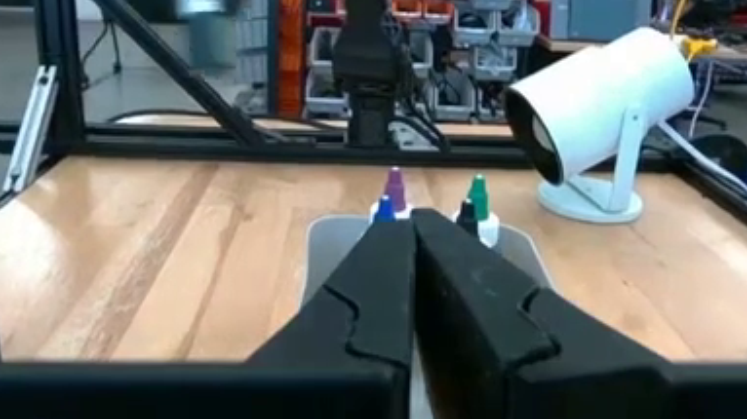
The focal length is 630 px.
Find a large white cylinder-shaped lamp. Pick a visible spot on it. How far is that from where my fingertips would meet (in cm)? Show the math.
Where the fingertips would meet: at (410, 231), depth ≈ 10.9 cm
Large white cylinder-shaped lamp: at (586, 108), depth ≈ 57.8 cm
Forward = object depth - fingertip depth = 57.8 - 10.9 = 46.9 cm
Right of the fingertips ≈ 20.7 cm
Down from the fingertips ≈ -3.3 cm
Straight-line distance = √(forward² + right² + down²) = √(46.9² + 20.7² + (-3.3)²) = 51.4 cm
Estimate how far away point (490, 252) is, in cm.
8.7
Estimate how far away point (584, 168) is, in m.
0.60
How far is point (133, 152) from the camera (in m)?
0.75
